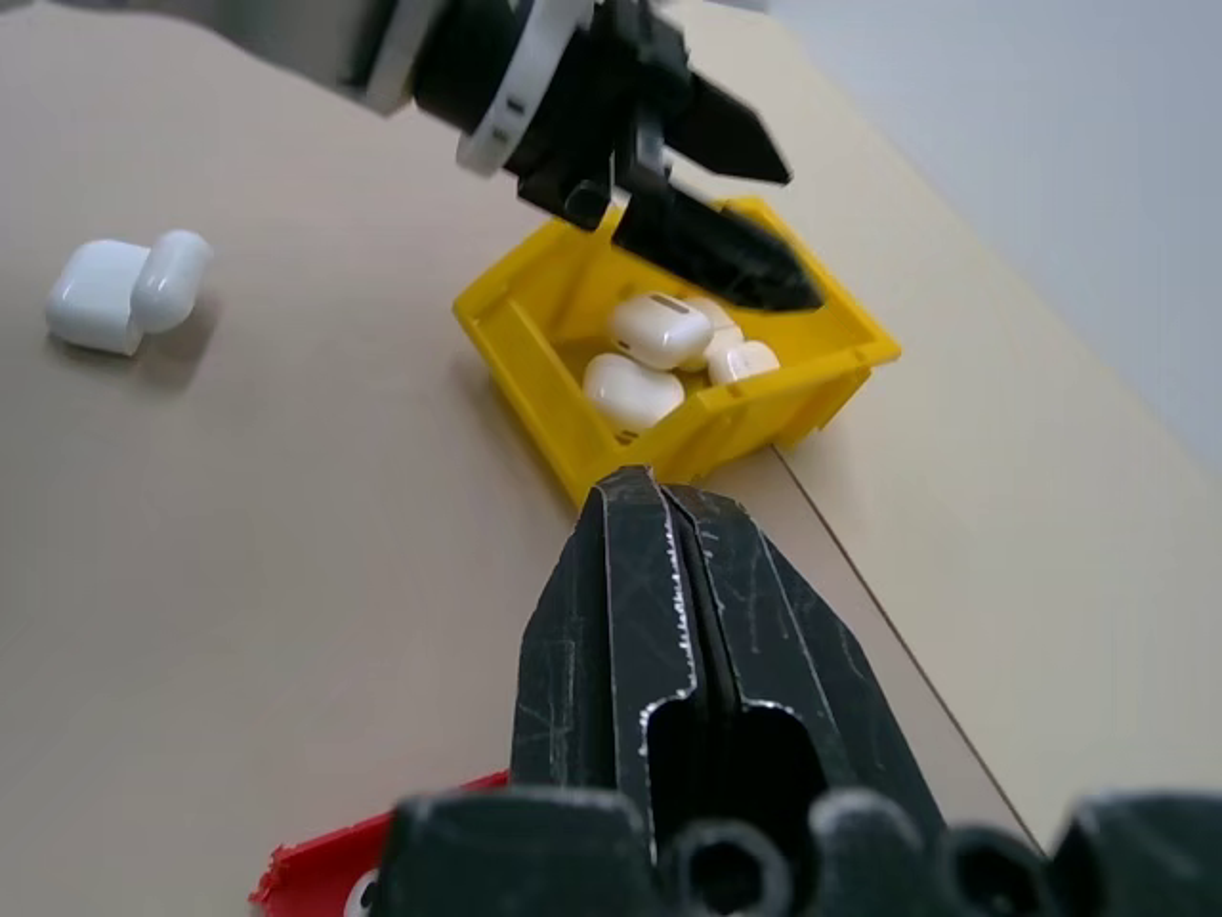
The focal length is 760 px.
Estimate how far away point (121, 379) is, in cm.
29.2
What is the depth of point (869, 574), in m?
0.382
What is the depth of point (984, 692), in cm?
36.4
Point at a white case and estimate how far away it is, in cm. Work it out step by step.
Position in the image: (661, 327)
Endpoints: (619, 306), (701, 355)
Size in the image = sqrt((701 - 619)**2 + (355 - 306)**2) = 96 px
Actual size ~ 4.8 cm
Depth = focal length * actual size / size in the image = 760 * 4.8 / 96 = 38.0 cm
